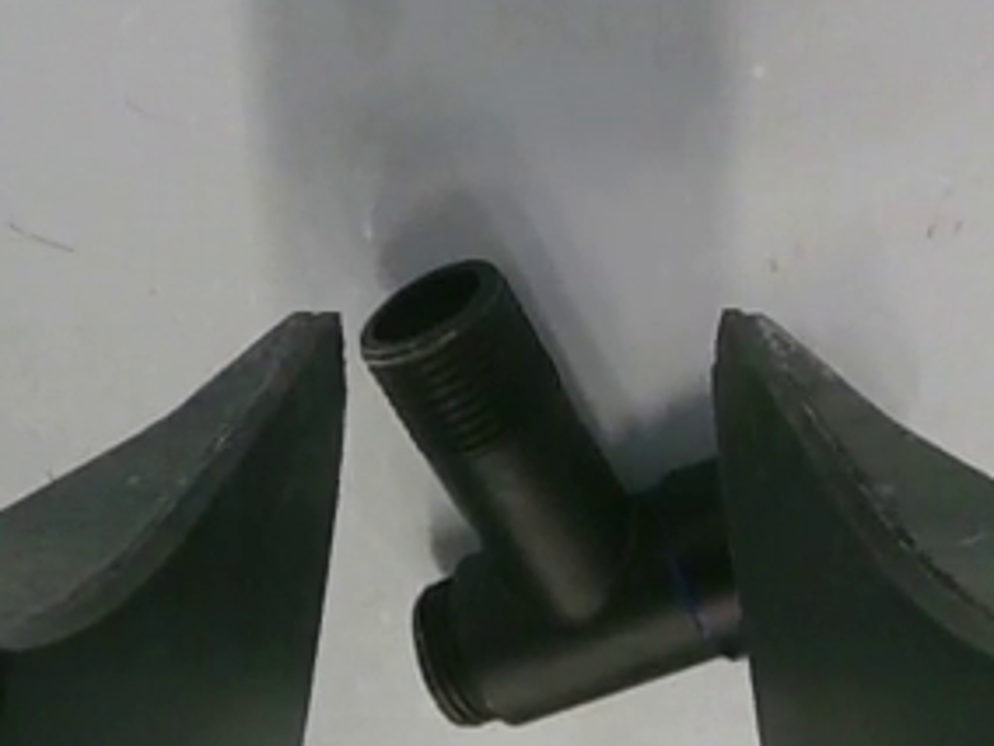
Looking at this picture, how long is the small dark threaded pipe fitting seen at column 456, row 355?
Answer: 4.7 centimeters
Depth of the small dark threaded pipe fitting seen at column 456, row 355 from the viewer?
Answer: 15.7 centimeters
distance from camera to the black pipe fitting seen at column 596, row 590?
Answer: 17.4 centimeters
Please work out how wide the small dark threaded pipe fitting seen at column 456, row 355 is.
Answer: 1.8 centimeters
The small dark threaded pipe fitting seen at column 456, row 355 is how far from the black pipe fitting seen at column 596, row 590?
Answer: 4.0 centimeters
